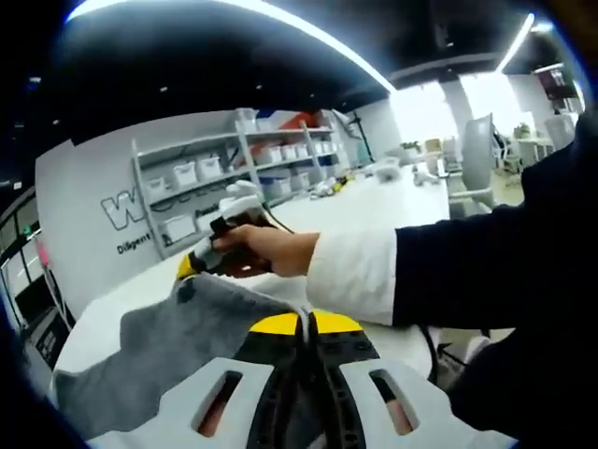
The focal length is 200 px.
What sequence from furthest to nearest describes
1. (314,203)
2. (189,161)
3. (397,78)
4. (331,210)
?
(397,78) > (189,161) > (314,203) > (331,210)

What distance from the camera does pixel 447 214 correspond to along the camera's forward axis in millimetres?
359

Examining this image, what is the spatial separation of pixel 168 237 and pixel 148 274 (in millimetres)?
1621

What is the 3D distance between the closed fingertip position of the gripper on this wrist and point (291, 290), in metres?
0.180

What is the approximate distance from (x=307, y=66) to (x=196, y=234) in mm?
3403

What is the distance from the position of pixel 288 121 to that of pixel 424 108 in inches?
149.45

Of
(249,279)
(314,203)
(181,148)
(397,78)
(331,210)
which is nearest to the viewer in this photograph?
(249,279)

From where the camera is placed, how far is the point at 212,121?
2888 mm

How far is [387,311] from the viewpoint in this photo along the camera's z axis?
0.515 feet

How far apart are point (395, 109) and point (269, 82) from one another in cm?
378.4

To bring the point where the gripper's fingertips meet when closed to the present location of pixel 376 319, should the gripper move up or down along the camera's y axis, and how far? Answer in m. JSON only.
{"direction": "down", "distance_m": 0.044}

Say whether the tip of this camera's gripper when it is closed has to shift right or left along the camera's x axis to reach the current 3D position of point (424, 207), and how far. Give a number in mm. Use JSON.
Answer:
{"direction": "right", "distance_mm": 336}

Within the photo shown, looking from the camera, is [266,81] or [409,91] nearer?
[266,81]

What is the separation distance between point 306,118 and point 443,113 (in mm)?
3806

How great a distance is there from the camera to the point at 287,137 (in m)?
3.782

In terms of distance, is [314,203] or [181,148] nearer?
[314,203]

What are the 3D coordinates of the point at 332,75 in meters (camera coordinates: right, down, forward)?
(0.640, -3.130, 3.298)

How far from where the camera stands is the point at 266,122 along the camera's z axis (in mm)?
3053

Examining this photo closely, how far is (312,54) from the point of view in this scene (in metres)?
2.459

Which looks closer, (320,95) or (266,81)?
(266,81)

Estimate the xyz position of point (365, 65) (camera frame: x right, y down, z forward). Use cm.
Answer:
(115.9, -286.8, 259.3)

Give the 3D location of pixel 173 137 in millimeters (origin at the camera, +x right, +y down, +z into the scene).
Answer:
(-1991, -1334, 2374)

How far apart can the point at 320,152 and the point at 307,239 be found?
4.220 m

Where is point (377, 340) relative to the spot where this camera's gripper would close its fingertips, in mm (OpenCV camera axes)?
(74, 61, 31)

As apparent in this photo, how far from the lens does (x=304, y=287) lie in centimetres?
29.2

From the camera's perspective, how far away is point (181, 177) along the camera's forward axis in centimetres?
192.6

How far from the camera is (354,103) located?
5.115 m
